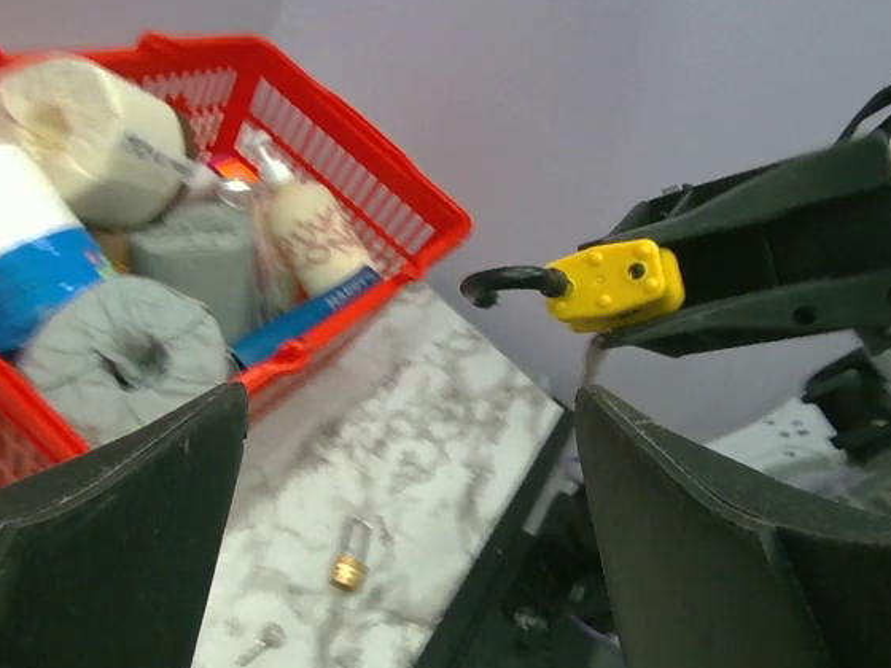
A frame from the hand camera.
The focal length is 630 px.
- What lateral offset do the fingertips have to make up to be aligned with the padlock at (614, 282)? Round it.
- right: 3 inches
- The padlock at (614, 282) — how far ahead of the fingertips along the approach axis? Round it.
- approx. 3 inches
